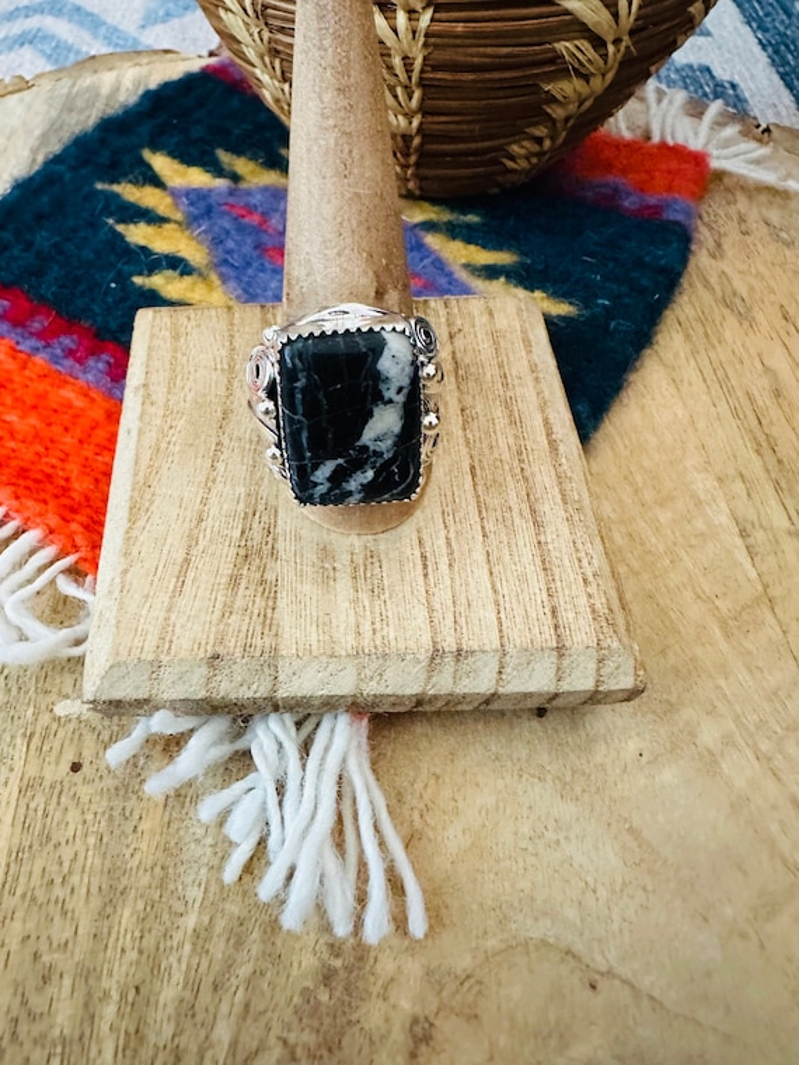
Does the ring at (348,404) surpass 1.4 centimeters in width? Answer in JSON.
Answer:
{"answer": true}
How wide does the wooden base plate at (332,590) measure in centimeters? Answer in JSON.
Answer:
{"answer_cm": 7}
If you measured the white yarn tassel at (295,812) with a tape, what would you get along its longest side in centimeters? Answer in JSON.
Answer:
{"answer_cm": 5}
